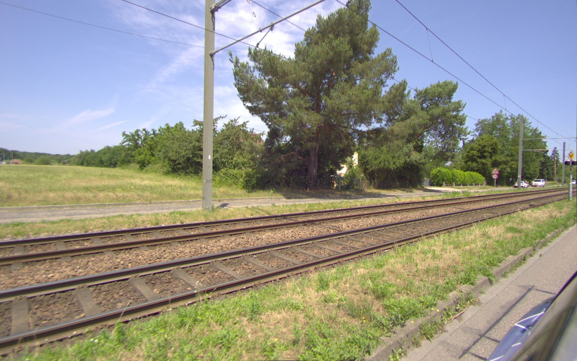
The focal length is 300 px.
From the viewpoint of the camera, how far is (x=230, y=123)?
3530cm

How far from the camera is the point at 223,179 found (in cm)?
3149

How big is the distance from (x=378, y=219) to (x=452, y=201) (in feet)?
42.6

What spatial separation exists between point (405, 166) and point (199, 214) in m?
32.1

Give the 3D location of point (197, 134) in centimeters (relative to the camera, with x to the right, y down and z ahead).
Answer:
(-1036, -490, 3543)

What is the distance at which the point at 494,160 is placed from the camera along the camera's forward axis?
58.6 m

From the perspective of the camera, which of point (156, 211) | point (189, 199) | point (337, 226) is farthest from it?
point (189, 199)

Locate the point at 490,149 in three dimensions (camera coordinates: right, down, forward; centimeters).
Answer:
(4019, -510, 5826)

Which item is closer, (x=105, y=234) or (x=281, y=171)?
(x=105, y=234)

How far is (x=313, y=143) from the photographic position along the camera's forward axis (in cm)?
2073

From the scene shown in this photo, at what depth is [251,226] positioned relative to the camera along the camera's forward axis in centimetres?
994

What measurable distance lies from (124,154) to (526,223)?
86102mm

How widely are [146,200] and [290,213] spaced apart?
28.2 ft

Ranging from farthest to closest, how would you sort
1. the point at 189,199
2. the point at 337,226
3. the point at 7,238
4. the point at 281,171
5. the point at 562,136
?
1. the point at 562,136
2. the point at 281,171
3. the point at 189,199
4. the point at 337,226
5. the point at 7,238

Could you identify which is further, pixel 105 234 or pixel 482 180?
pixel 482 180

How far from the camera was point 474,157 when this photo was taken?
201 ft

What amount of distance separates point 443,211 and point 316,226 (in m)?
8.81

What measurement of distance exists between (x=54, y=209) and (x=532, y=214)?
19.3 m

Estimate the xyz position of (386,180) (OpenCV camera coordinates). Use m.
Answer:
(11.89, 0.43, 35.02)

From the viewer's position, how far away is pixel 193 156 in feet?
118

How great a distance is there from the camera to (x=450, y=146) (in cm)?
3342

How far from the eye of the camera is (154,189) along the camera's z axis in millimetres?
19030

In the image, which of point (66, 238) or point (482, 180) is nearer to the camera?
point (66, 238)
